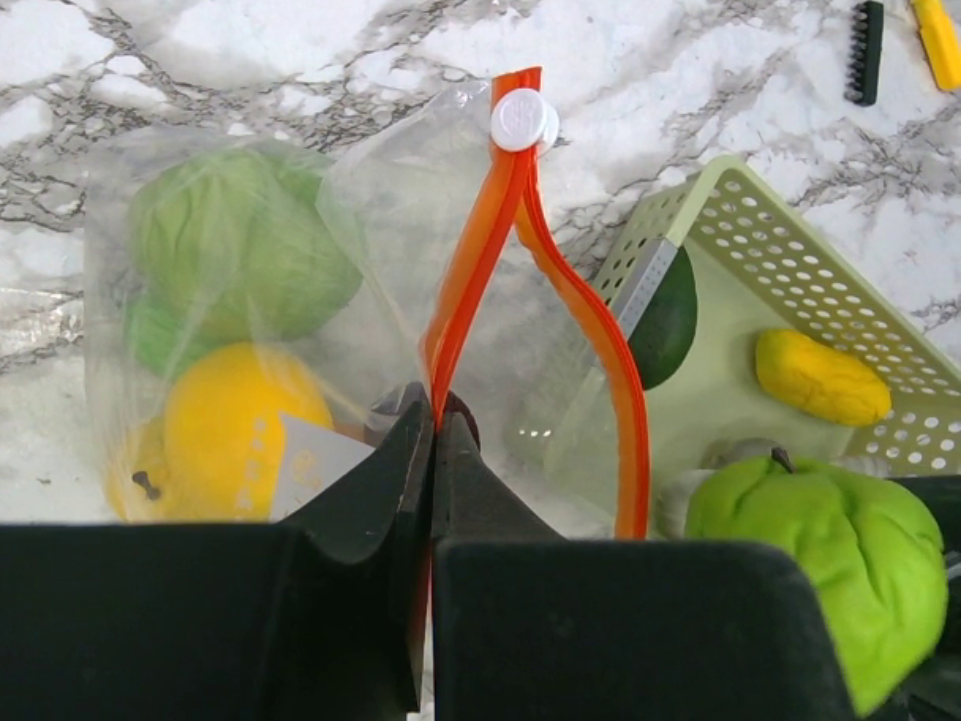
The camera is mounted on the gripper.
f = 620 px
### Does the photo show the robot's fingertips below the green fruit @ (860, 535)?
No.

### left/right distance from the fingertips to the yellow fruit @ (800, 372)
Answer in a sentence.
The horizontal offset in the image from the tool tip to the yellow fruit @ (800, 372) is 23.8 centimeters right.

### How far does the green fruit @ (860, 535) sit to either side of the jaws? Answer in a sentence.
With respect to the gripper tips, the lateral displacement of the green fruit @ (860, 535) is 10.8 centimeters right.

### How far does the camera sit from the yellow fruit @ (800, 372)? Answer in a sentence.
The range from the camera to the yellow fruit @ (800, 372) is 41.7 centimeters.

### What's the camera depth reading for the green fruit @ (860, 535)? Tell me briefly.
The depth of the green fruit @ (860, 535) is 15.5 centimeters.

